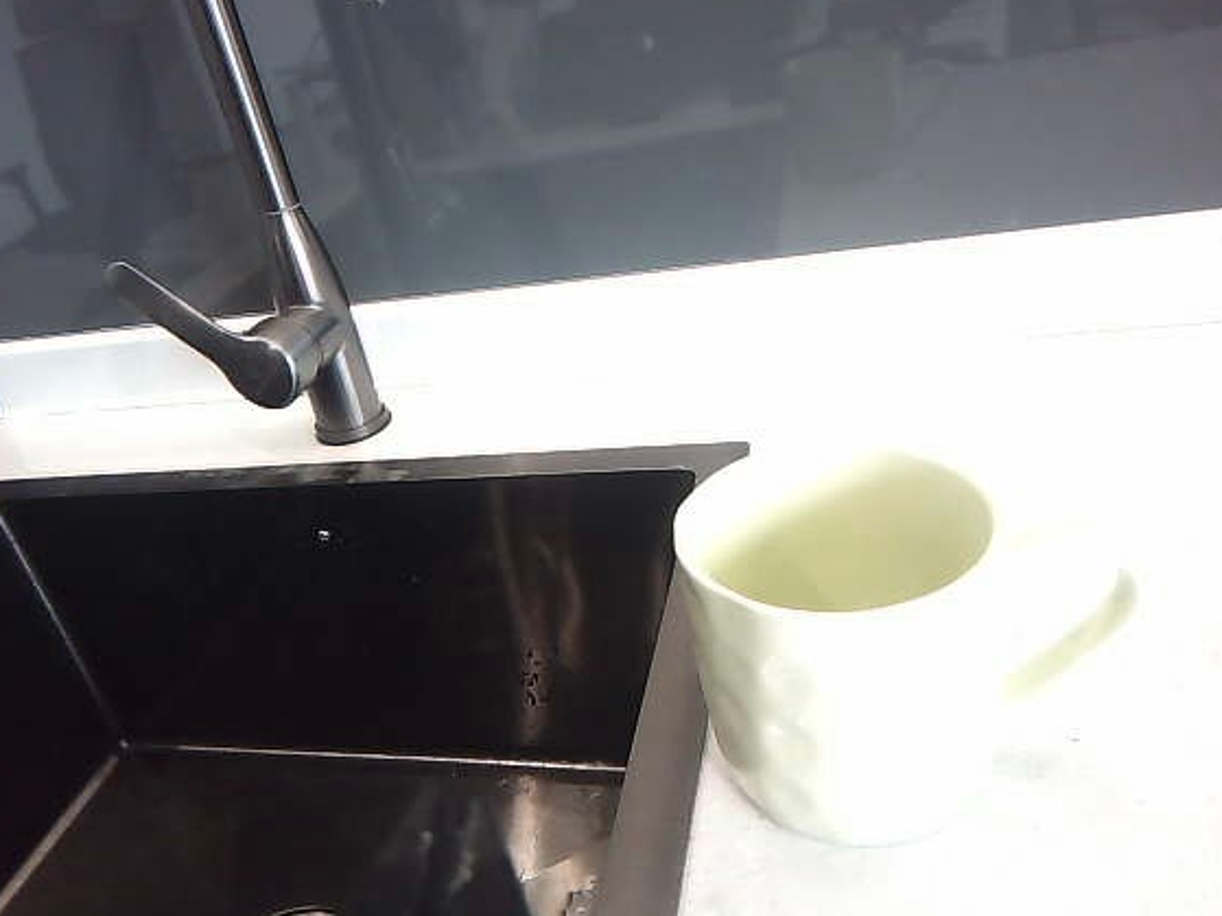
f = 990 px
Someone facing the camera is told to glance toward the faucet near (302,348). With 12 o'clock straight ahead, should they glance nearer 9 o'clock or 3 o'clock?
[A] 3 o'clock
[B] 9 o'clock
[A]
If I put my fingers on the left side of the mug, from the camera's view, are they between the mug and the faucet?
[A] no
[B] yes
[B]
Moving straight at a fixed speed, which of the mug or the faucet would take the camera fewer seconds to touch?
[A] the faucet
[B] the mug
[B]
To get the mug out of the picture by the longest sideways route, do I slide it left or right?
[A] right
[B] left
[B]
